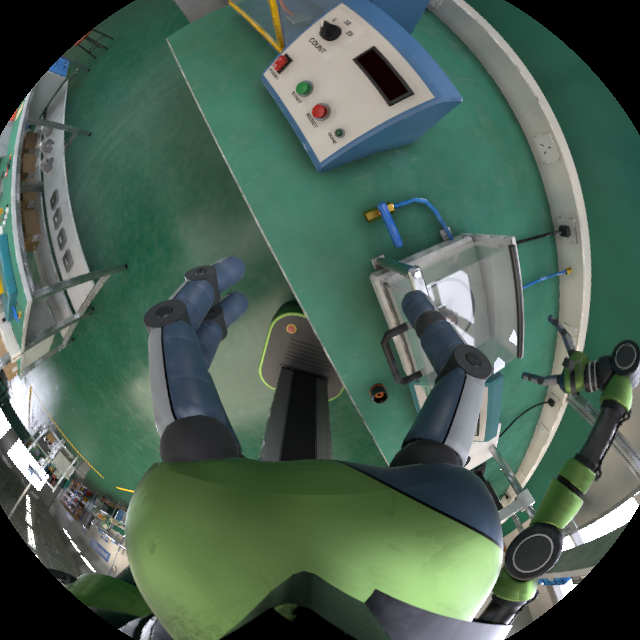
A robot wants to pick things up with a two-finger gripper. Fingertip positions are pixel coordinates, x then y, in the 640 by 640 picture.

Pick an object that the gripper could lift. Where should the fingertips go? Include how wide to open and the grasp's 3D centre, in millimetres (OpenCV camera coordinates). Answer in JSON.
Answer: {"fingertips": [[365, 384], [388, 390]], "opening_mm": 59, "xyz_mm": [121, 143, 446]}

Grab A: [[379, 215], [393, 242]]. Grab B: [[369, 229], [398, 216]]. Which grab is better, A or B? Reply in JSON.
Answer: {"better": "B", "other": "too_narrow"}

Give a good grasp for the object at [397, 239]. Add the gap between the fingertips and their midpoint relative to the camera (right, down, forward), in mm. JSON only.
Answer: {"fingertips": [[370, 231], [397, 216]], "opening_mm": 55, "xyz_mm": [104, -155, 327]}

